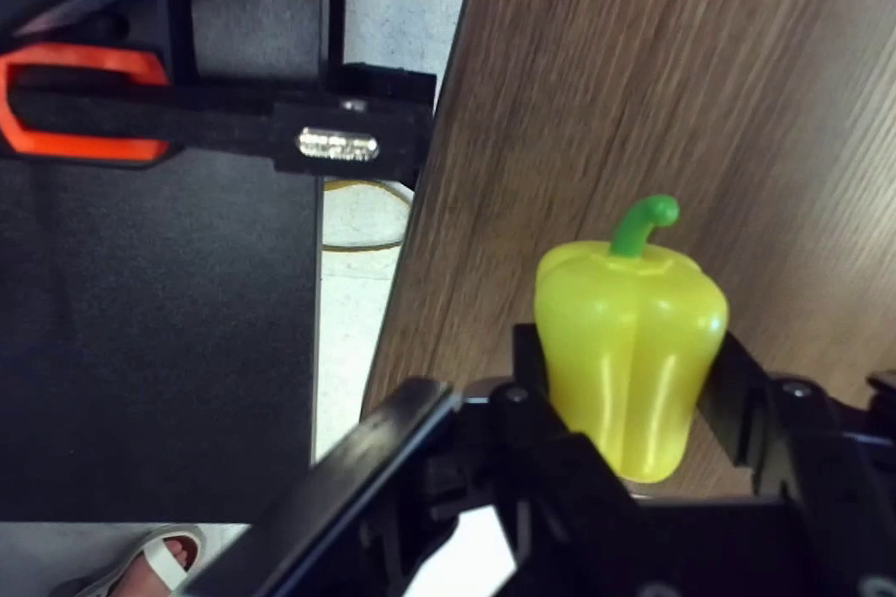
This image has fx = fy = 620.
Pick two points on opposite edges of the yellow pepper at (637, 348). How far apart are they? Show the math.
Physical span ≈ 5.7 cm
Opposite edges: (582, 241), (686, 444)
Apparent span = √((686 − 582)² + (444 − 241)²) = 228 px
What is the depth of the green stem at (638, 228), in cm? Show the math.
Physical span ≈ 1.9 cm
Opposite edges: (613, 255), (670, 197)
Apparent span = √((670 − 613)² + (255 − 197)²) = 81 px
Depth = focal length × physical span / apparent span = 620 × 1.9 / 81 = 14.5 cm
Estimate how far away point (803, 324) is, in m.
0.26
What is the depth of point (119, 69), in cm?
15.4
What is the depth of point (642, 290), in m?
0.14
